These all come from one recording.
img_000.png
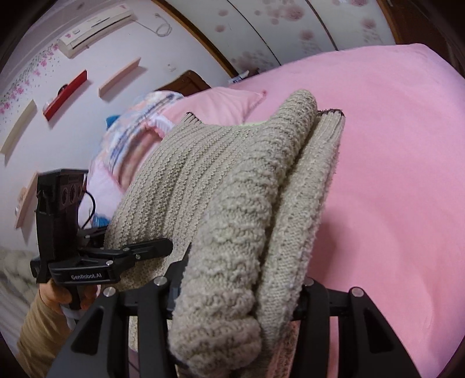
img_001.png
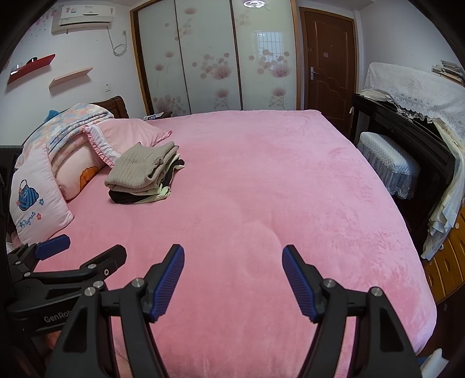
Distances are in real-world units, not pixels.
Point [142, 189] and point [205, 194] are 21 centimetres apart.
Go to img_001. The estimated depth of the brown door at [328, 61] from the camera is 180 centimetres.
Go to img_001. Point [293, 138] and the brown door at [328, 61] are 230 centimetres apart.
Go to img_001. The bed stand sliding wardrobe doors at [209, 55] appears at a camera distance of 163 centimetres.
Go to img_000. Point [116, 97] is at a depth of 112 centimetres.
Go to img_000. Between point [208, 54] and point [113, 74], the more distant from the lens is point [208, 54].
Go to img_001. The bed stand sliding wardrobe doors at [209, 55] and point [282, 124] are 151 centimetres apart.
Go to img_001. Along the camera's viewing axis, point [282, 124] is 108 centimetres out.
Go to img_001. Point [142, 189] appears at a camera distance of 47 centimetres.
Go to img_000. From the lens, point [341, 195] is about 30 centimetres away.
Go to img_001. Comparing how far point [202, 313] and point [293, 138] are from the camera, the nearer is point [202, 313].
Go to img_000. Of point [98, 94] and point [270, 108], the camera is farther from point [98, 94].
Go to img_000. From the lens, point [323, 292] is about 7 centimetres away.
